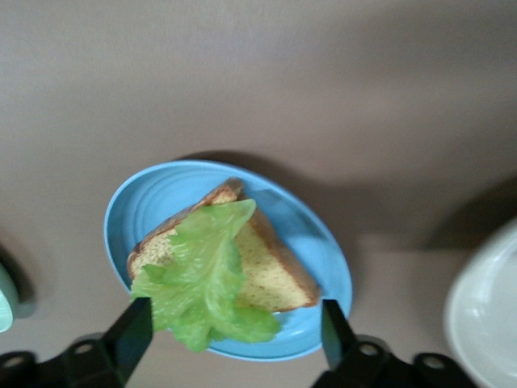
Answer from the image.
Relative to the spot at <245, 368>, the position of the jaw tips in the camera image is higher.
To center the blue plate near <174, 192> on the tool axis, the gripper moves 2.0 inches left and 2.1 inches up.
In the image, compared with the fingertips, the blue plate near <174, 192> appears higher.
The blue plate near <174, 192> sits 8.8 inches from the camera.
